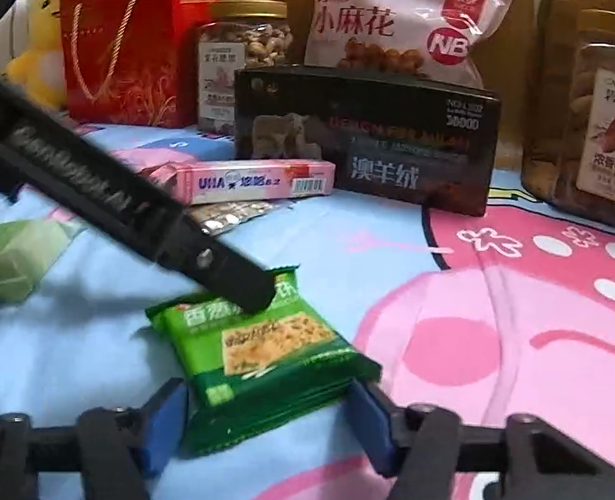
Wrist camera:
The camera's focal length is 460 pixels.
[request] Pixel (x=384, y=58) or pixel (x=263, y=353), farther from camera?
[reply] Pixel (x=384, y=58) is the farther one.
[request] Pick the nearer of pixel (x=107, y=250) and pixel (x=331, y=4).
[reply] Pixel (x=107, y=250), I think.
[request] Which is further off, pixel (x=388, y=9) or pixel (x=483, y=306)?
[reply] Pixel (x=388, y=9).
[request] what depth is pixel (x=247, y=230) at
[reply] About 273 mm from the camera.
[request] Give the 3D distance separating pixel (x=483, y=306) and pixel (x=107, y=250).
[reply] Roughly 202 mm.
